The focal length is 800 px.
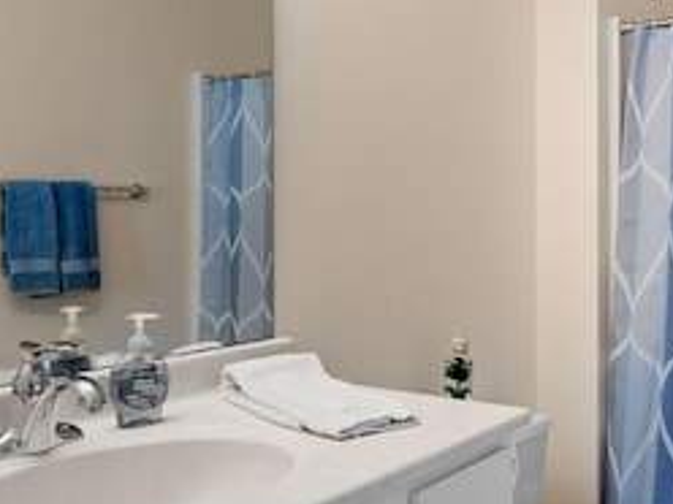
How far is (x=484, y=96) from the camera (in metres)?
2.13

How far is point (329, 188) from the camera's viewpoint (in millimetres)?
1720

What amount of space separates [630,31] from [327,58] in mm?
1076

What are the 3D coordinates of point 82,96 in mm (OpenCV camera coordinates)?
(-381, -247, 1378)

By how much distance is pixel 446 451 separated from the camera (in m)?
1.09

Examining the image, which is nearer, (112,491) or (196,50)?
(112,491)

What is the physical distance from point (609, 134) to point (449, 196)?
0.63 m

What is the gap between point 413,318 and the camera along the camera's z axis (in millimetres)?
1904

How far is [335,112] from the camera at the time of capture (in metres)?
1.72

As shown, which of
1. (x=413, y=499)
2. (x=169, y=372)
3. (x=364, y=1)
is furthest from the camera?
(x=364, y=1)

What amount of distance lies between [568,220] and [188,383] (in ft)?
4.20

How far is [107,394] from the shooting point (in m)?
1.30

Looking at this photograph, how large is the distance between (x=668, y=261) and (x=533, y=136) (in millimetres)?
554

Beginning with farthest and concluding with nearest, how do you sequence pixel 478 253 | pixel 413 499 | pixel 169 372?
pixel 478 253
pixel 169 372
pixel 413 499

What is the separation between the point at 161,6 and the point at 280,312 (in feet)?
1.97

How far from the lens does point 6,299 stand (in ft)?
4.28

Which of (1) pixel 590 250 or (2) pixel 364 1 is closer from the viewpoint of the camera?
(2) pixel 364 1

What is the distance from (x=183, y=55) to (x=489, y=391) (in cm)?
117

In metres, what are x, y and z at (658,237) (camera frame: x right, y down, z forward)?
(0.93, -0.04, 2.16)

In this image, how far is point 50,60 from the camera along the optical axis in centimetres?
133

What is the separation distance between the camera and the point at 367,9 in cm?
179

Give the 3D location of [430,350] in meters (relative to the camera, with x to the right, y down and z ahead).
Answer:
(0.24, 0.24, 1.95)

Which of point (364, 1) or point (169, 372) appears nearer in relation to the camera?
point (169, 372)
